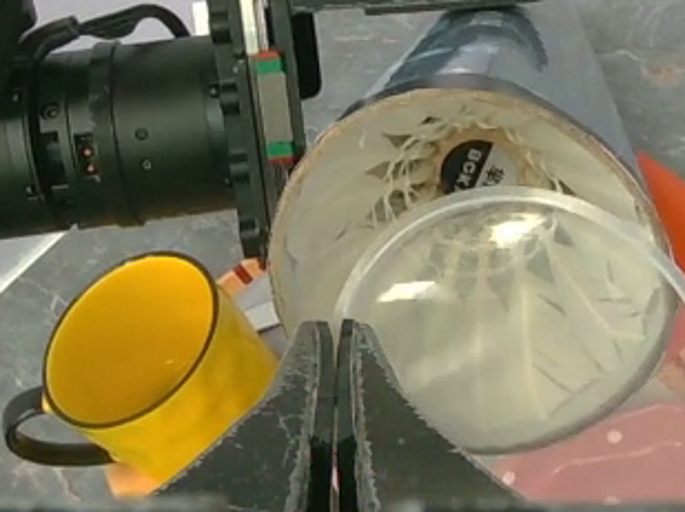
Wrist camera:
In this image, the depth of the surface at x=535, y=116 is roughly 18cm.
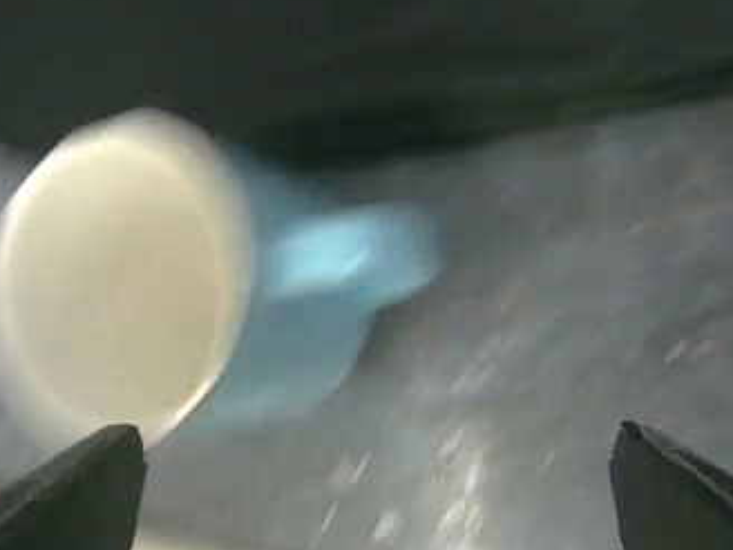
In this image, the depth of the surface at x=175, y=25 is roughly 35cm.
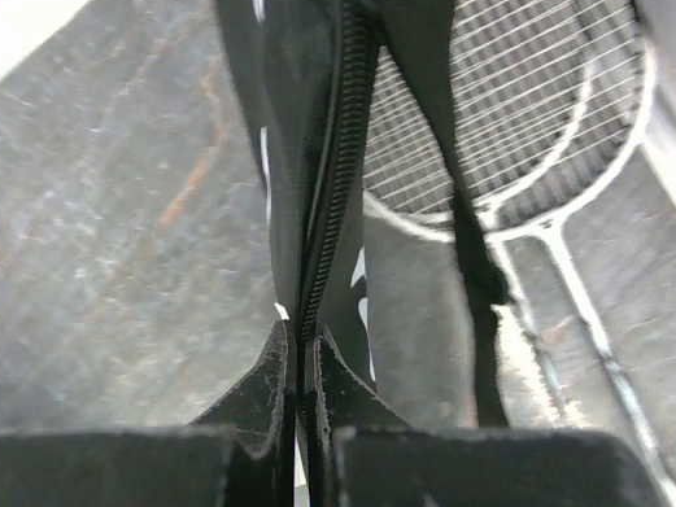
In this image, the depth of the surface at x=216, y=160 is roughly 36cm.
